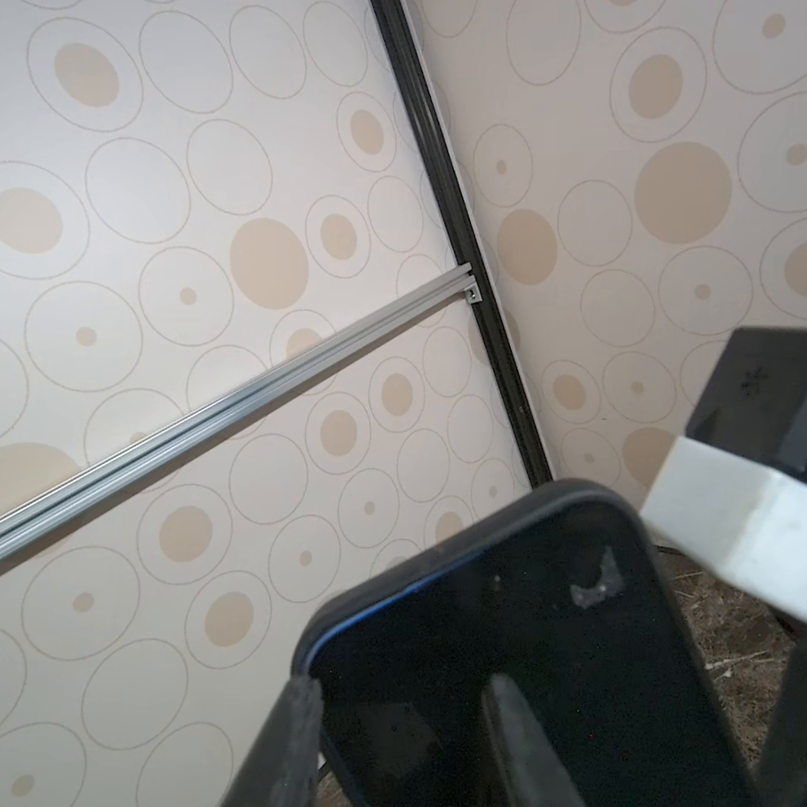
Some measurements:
Distance the end effector must still advance to draw even with the cased phone at (x=550, y=625)? Reply in plain English.
About 1.1cm, forward only.

Estimate the left/right move needed to align the gripper with the cased phone at (x=550, y=625). Reply in plain English.
3.0cm right to line up with the cased phone at (x=550, y=625).

